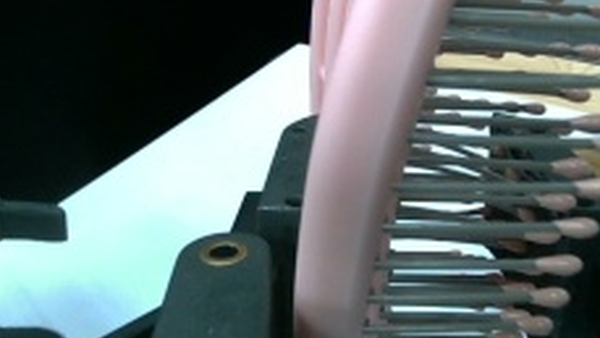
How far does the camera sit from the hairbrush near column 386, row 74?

2 inches

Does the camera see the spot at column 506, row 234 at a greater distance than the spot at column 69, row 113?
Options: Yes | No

No

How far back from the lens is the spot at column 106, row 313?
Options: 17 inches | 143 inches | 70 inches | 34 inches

17 inches

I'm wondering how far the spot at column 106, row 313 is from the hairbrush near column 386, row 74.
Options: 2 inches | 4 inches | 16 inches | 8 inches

16 inches

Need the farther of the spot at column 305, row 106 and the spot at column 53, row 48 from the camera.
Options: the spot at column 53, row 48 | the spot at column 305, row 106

the spot at column 53, row 48

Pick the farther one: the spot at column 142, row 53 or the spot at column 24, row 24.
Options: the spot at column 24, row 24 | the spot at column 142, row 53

the spot at column 142, row 53

